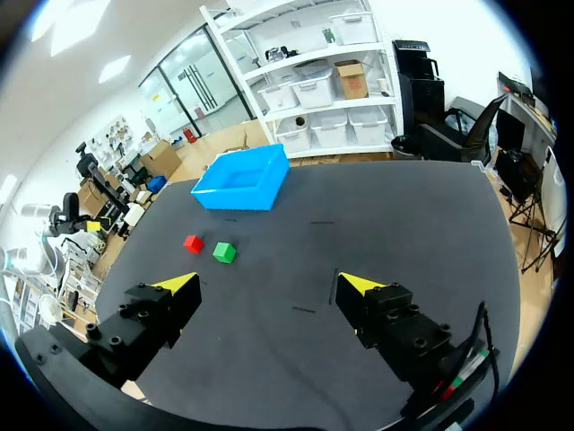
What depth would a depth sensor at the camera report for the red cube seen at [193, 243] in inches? 15.8 inches
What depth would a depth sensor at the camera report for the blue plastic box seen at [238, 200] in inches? 16.7 inches
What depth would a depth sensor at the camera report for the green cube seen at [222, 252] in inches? 13.6 inches
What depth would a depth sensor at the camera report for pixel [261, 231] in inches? 15.2 inches
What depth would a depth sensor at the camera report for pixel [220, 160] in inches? 22.0 inches
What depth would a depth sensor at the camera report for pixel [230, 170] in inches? 23.0 inches
